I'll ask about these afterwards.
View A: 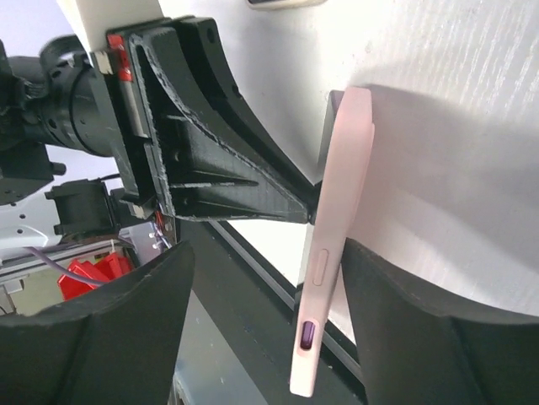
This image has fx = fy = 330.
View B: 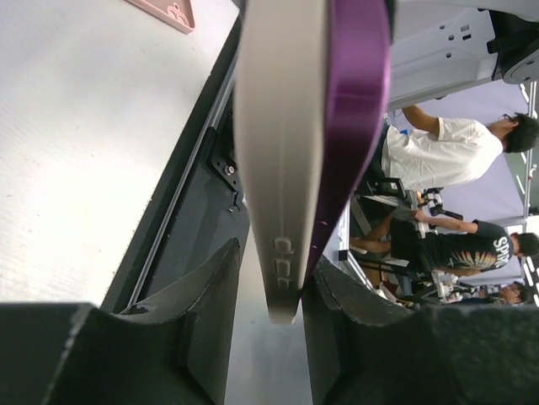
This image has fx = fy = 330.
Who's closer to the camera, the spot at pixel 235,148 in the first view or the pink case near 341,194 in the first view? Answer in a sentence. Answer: Between the spot at pixel 235,148 in the first view and the pink case near 341,194 in the first view, the one more in the foreground is the pink case near 341,194 in the first view.
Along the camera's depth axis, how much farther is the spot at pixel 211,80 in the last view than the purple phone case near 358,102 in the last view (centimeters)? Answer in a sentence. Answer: Relative to the camera, the spot at pixel 211,80 in the last view is deeper than the purple phone case near 358,102 in the last view by 43.4cm.
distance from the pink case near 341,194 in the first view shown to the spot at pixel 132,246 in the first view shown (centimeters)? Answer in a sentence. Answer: A straight line from the pink case near 341,194 in the first view shown to the spot at pixel 132,246 in the first view shown would be 80.8cm long.
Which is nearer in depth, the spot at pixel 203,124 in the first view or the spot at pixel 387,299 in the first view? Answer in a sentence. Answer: Of the spot at pixel 203,124 in the first view and the spot at pixel 387,299 in the first view, the lower depth value goes to the spot at pixel 387,299 in the first view.
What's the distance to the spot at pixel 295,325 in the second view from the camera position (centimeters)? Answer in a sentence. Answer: The distance from the camera to the spot at pixel 295,325 in the second view is 57.8cm.
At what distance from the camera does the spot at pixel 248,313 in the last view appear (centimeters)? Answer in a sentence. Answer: Measured from the camera, the spot at pixel 248,313 in the last view is 45.9cm away.
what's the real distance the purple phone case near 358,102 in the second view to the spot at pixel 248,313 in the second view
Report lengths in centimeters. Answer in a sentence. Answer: Taking depth into account, the purple phone case near 358,102 in the second view and the spot at pixel 248,313 in the second view are 44.5cm apart.
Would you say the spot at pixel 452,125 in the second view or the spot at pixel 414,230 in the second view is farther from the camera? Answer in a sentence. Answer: Between the spot at pixel 452,125 in the second view and the spot at pixel 414,230 in the second view, the more distant from the lens is the spot at pixel 414,230 in the second view.
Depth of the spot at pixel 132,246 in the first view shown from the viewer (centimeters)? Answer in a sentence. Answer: Measured from the camera, the spot at pixel 132,246 in the first view shown is 82.3cm away.
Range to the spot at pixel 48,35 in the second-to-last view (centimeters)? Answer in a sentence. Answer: As far as I can tell, the spot at pixel 48,35 in the second-to-last view is 60.9cm from the camera.
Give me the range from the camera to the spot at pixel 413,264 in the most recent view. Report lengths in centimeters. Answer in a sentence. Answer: The depth of the spot at pixel 413,264 in the most recent view is 294.0cm.
